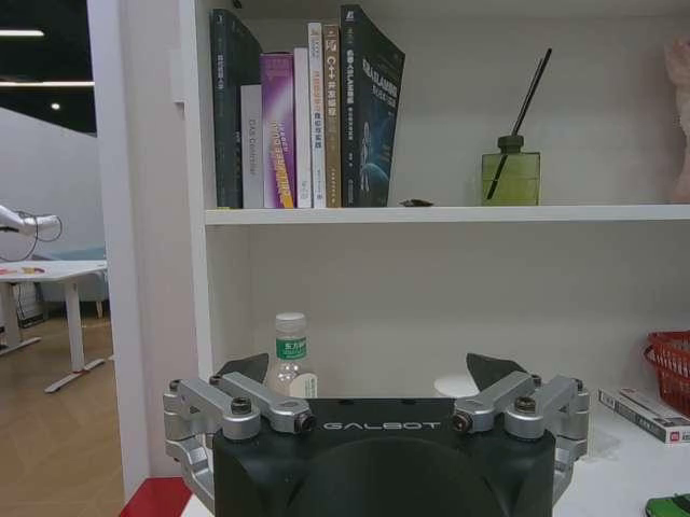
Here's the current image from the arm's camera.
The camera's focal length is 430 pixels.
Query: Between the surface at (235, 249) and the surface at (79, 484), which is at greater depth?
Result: surface at (79, 484)
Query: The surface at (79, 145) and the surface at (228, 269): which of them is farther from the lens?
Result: surface at (79, 145)
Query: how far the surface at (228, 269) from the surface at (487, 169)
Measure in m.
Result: 0.445
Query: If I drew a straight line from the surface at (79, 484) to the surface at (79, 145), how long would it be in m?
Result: 4.558
